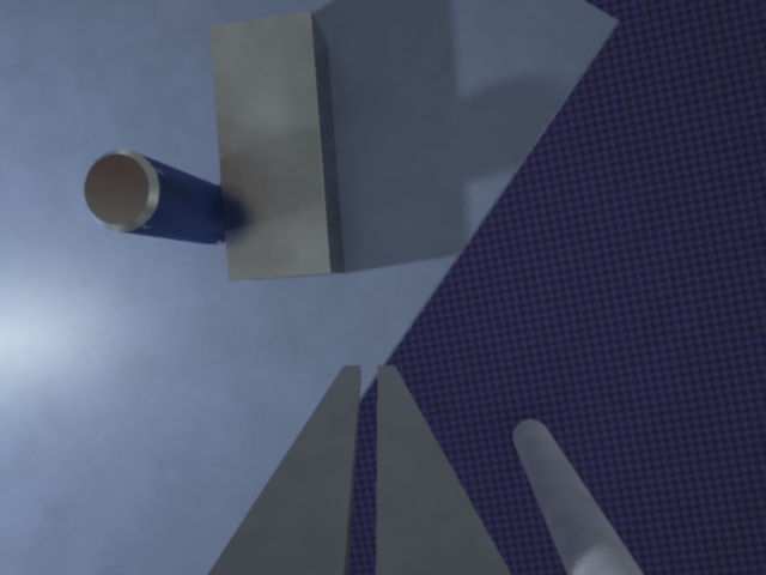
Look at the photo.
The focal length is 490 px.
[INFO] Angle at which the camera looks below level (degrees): 82
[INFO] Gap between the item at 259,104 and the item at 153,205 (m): 0.006
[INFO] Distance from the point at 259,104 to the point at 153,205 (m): 0.123
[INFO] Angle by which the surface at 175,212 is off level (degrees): 90
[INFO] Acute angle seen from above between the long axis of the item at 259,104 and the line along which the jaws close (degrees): 86
